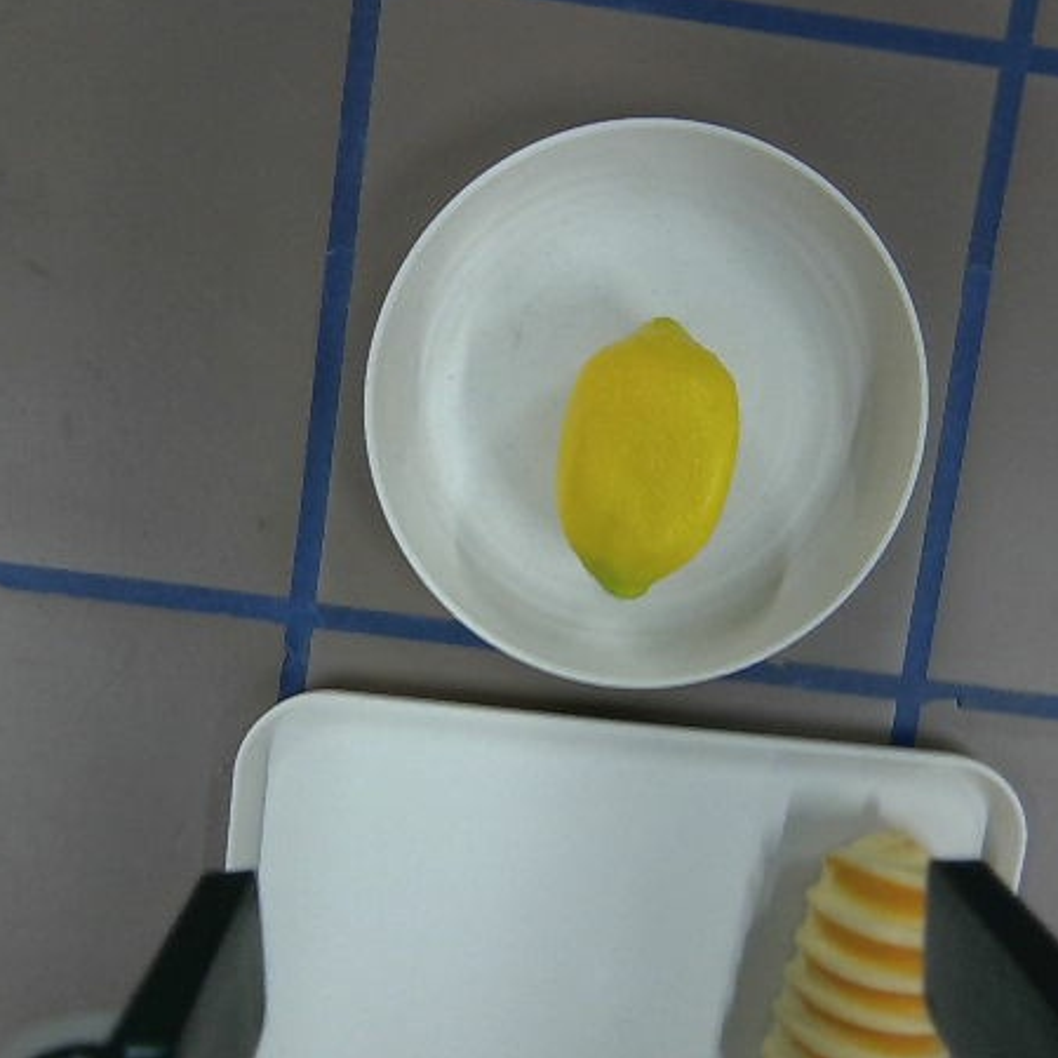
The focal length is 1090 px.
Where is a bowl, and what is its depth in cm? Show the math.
Location: (619, 224)
Opposite edges: (646, 118), (646, 685)
Apparent span = 685 - 118 = 567 px
True span ≈ 20.0 cm
Depth = focal length · true span / apparent span = 1090 · 20.0 / 567 = 38.4 cm
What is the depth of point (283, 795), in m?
0.420
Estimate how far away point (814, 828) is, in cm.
42.9
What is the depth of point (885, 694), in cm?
42.8
